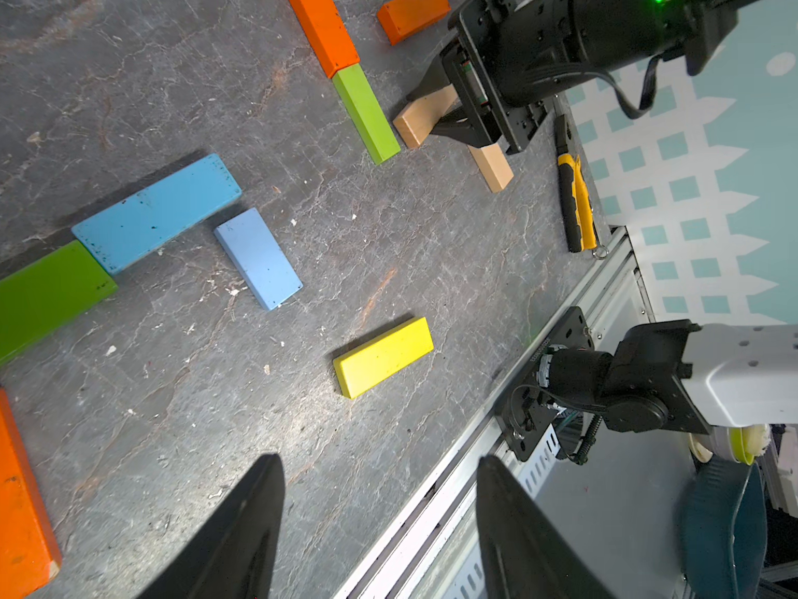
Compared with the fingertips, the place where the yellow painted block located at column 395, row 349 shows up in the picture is higher.
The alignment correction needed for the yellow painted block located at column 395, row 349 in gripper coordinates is 15mm to the right and 87mm down.
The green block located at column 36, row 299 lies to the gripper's left.
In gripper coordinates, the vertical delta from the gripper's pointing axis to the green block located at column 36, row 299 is 3mm up.
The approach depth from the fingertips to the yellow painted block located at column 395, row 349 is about 165mm.
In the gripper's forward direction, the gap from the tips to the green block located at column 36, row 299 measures 84mm.
